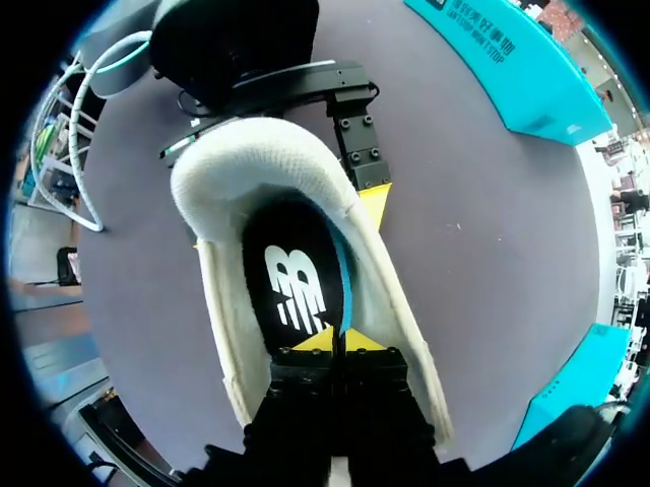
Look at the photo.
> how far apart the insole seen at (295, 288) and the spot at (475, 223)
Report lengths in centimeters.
approximately 16.3 cm
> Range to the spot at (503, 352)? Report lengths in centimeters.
approximately 16.6 cm
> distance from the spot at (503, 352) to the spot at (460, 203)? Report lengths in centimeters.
approximately 17.4 cm
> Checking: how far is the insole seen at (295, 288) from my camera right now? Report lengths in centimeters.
approximately 12.7 cm
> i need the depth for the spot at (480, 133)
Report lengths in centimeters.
approximately 17.1 cm
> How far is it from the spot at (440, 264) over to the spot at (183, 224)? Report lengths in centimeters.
approximately 22.1 cm
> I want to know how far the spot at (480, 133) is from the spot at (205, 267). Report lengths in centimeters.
approximately 26.4 cm
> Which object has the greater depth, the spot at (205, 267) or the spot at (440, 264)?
the spot at (440, 264)
